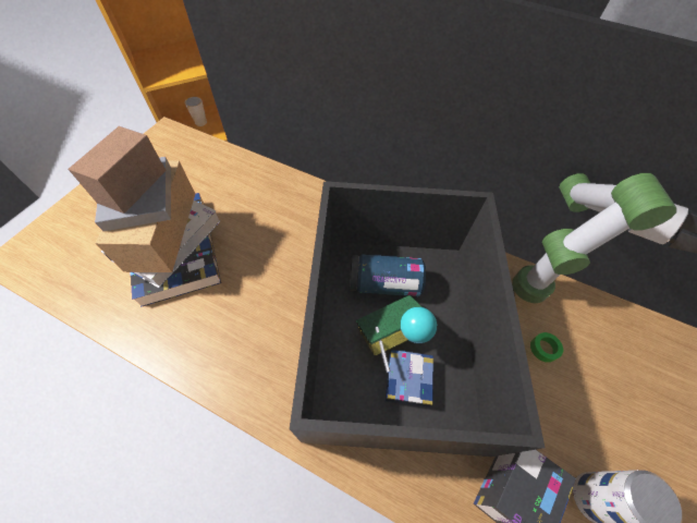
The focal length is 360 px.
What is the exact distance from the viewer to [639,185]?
48.9 centimetres

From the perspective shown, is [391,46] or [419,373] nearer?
[419,373]

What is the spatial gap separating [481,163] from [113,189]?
2.491 ft

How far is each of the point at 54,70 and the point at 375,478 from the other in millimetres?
2826

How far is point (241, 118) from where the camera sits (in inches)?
44.71

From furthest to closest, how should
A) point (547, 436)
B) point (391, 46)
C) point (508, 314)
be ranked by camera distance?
1. point (391, 46)
2. point (547, 436)
3. point (508, 314)

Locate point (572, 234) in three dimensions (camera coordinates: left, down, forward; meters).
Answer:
(-0.364, -0.043, 0.579)

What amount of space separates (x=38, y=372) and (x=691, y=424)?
1.747 metres

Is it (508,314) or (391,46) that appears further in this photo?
(391,46)

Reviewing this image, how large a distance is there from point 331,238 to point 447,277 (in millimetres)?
252

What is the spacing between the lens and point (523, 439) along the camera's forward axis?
41.9 centimetres

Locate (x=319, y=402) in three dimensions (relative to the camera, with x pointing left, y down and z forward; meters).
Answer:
(0.048, 0.235, 0.591)

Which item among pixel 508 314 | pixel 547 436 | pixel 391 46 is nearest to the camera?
pixel 508 314

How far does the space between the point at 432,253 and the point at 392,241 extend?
0.090 meters

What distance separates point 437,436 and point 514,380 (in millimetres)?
138

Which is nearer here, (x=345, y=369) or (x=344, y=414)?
(x=344, y=414)

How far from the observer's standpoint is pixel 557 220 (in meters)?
0.885

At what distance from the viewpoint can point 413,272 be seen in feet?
2.119

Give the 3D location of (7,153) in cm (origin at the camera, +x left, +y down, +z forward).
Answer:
(168.9, -53.6, 175.9)

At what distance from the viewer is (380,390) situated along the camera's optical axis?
1.983 ft

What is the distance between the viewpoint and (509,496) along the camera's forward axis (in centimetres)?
45.5

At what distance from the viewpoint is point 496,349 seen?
54.0 centimetres

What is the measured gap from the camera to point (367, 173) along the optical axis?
106.5 centimetres
